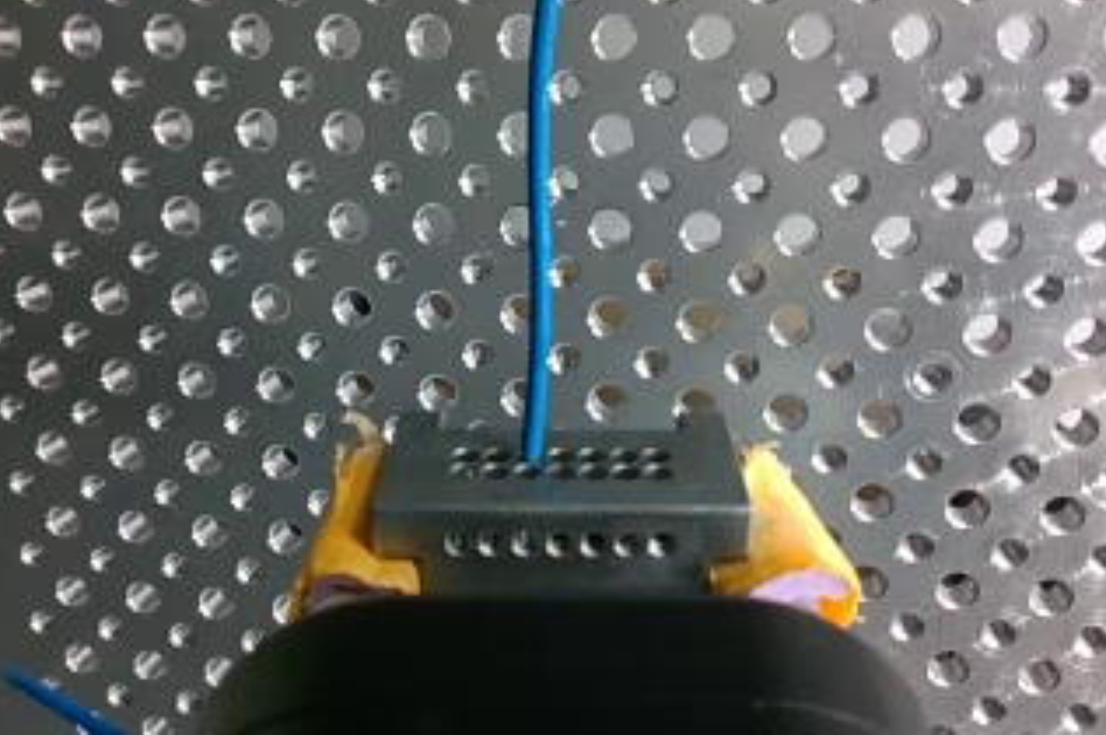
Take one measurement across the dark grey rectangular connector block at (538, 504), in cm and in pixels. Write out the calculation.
Actual size ≈ 4.0 cm
Edges: (376, 504), (747, 504)
Size in the image = 747 - 376 = 371 px
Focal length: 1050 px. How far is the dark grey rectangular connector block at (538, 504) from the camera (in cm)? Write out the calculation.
Depth = focal length × actual size / size in the image = 1050 × 4.0 / 371 = 11.3 cm
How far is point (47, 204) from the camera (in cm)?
25.0
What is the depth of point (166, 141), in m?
0.241
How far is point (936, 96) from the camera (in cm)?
21.4
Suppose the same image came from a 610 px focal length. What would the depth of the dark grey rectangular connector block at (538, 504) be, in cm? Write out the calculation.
Depth = focal length × actual size / size in the image = 610 × 4.0 / 371 = 6.6 cm
